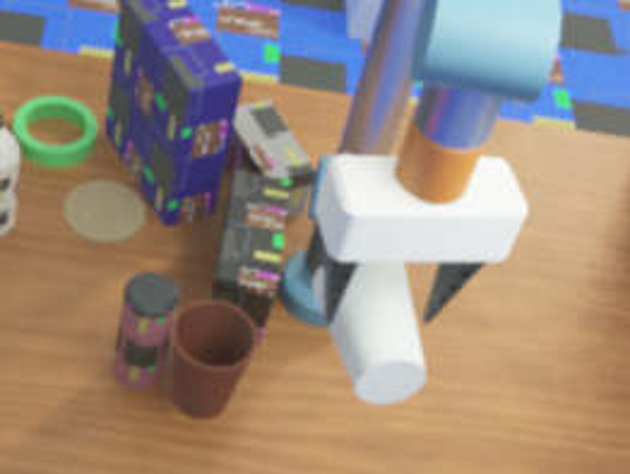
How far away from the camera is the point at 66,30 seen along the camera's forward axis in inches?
107.91

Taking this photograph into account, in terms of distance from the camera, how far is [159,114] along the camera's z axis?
1.37 metres

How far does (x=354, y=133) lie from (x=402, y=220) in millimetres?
380

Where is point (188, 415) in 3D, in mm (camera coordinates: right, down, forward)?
(-129, 181, 1273)

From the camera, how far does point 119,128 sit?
4.870 feet

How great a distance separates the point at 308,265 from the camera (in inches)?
53.55

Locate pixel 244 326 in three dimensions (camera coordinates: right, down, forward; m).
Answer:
(-0.071, 0.089, 1.251)

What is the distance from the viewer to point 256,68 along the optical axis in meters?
2.79

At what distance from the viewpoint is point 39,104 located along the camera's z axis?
59.12 inches

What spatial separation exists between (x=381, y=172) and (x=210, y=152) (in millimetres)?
544

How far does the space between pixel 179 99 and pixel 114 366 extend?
0.949ft

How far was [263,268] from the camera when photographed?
1304mm

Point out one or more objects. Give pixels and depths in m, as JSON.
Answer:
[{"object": "can", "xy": [145, 330], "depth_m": 1.208}, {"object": "box", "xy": [171, 104], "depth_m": 1.336}, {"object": "cup", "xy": [215, 345], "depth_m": 1.286}]

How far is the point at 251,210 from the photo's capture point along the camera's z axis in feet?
4.45

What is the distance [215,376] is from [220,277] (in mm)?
121
